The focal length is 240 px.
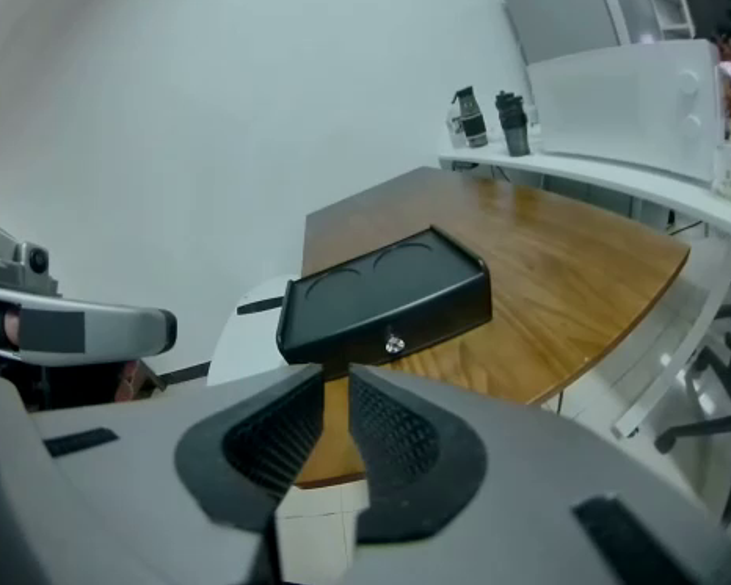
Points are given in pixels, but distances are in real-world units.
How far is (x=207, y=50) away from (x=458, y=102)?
1066mm

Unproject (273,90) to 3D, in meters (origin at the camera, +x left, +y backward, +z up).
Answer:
(0.345, -0.684, 0.795)

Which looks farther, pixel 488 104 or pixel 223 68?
pixel 488 104

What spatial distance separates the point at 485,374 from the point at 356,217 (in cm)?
62.7

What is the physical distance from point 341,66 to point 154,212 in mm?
1088

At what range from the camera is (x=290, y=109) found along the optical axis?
0.742 meters

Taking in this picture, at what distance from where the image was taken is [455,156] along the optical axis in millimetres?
857

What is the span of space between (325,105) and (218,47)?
52.7 cm

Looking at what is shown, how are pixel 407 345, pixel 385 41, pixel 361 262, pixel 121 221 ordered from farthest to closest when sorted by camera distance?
pixel 121 221 > pixel 385 41 > pixel 361 262 > pixel 407 345

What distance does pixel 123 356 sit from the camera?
3.08 inches

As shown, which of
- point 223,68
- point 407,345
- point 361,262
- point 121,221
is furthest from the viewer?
point 121,221

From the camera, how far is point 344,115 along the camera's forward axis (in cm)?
80.1

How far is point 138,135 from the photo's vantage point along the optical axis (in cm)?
61.9

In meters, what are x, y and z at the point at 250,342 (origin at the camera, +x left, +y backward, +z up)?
(0.426, -0.832, -0.200)

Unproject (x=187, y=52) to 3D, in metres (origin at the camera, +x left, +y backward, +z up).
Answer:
(0.702, -0.493, 0.960)

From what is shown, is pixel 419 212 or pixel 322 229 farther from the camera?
pixel 322 229

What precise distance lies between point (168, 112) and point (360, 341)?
1190mm

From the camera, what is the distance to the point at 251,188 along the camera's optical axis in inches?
34.83

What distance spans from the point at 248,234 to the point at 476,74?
131.2cm

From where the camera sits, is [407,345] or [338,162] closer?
[407,345]

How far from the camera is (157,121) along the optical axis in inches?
24.28

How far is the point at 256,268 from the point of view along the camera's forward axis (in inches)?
43.02

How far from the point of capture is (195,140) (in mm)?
712
